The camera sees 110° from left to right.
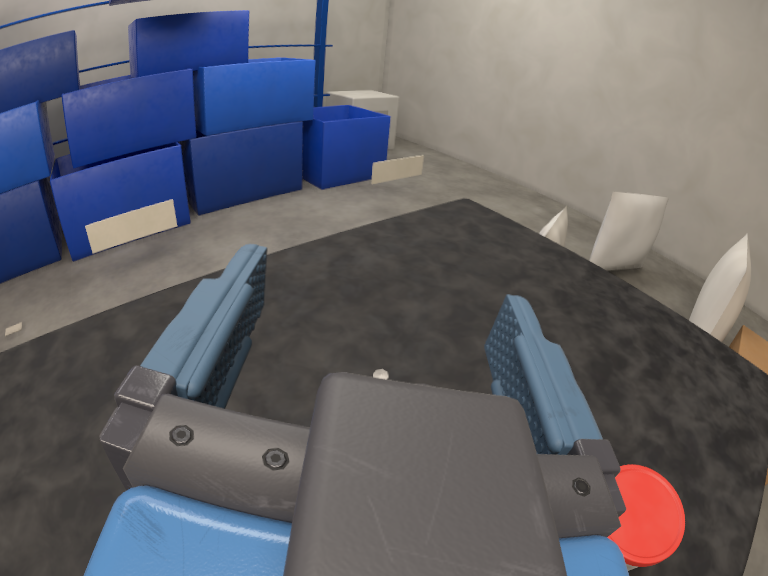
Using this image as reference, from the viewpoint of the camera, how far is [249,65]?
203.0 centimetres

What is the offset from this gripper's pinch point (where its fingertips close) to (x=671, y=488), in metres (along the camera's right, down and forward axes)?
(0.275, 0.187, 0.120)

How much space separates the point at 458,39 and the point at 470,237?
334.7 centimetres

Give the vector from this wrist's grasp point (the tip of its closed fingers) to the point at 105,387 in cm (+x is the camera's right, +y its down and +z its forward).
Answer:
(-33.9, 11.6, 23.5)

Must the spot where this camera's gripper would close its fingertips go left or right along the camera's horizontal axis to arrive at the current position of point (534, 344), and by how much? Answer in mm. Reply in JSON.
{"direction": "right", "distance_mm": 51}

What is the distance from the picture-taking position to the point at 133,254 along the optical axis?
1.899 m

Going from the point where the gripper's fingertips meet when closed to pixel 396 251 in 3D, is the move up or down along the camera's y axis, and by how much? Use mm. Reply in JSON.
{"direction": "up", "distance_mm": 70}

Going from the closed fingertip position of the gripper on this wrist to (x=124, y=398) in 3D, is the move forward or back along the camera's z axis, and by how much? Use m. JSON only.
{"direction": "back", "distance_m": 0.085}

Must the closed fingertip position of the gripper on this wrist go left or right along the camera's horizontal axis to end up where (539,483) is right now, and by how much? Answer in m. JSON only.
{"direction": "right", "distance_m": 0.020}

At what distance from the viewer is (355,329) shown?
1.744 ft

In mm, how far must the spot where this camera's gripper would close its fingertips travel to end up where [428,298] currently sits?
451

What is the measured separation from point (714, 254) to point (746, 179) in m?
0.599

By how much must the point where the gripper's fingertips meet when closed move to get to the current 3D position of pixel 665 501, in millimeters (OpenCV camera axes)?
(263, 194, 111)

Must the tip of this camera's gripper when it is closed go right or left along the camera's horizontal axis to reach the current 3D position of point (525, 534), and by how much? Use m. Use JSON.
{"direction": "right", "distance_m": 0.016}

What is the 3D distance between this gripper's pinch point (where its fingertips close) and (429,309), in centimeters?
42.9

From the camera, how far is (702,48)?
1.711 metres

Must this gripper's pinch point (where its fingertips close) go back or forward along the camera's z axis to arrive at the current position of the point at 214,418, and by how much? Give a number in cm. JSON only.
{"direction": "back", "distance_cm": 9.1}

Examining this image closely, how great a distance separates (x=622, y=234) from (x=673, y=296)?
590mm

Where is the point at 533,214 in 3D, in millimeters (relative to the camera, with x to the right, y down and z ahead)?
(1105, -543, 2776)

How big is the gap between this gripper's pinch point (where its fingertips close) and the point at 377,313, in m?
0.407
